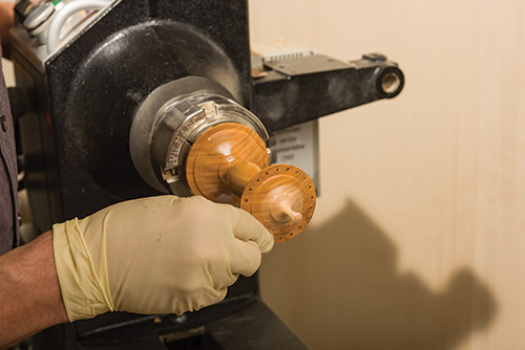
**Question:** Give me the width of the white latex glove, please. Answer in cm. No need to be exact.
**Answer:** 9 centimetres

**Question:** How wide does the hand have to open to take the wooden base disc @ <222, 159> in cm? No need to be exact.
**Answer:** 7 centimetres

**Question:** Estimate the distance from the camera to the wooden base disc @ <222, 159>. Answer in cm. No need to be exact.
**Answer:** 85 centimetres

